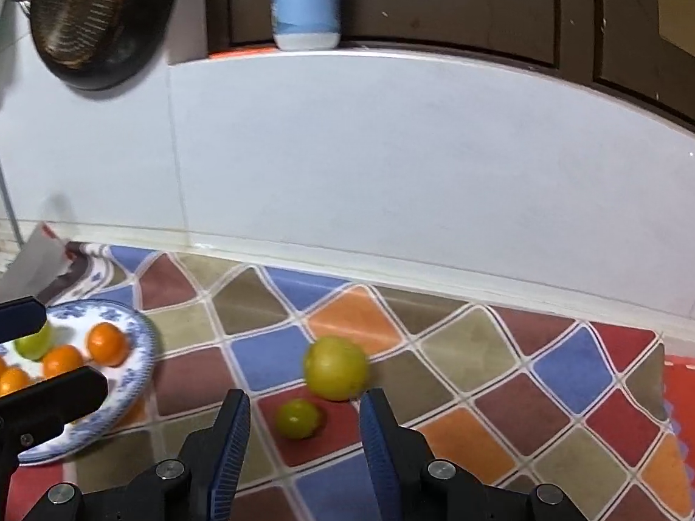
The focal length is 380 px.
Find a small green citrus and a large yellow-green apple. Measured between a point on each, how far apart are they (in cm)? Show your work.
Small green citrus: pixel (298, 419), depth ~ 24.5 cm
Large yellow-green apple: pixel (335, 368), depth ~ 26.1 cm
Difference in the image plane ~ 4.2 cm
Depth difference = 26.1 - 24.5 = 1.6 cm
Total distance = sqrt(difference in the image plane**2 + depth difference**2) = sqrt(4.2**2 + 1.6**2) = 4.5 cm
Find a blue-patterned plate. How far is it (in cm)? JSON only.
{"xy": [144, 347], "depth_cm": 31.7}
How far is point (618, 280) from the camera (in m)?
0.271
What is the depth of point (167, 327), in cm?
35.9
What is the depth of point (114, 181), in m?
0.399
